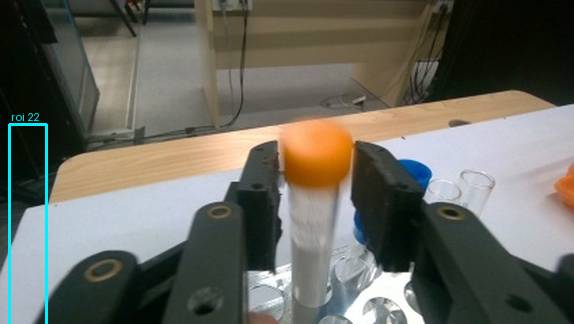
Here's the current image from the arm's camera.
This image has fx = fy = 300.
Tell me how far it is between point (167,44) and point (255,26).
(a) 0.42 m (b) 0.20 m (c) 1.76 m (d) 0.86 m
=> c
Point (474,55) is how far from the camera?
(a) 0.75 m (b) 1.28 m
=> b
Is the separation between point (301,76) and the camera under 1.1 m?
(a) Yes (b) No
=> b
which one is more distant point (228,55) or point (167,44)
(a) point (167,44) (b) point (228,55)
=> a
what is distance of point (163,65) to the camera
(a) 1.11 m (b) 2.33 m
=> b
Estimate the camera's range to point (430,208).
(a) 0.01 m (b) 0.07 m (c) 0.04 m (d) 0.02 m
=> b
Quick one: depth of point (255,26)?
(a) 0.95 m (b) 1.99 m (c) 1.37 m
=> c
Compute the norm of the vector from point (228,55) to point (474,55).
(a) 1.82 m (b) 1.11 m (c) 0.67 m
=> b
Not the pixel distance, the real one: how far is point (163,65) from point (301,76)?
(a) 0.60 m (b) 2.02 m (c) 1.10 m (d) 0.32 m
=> c
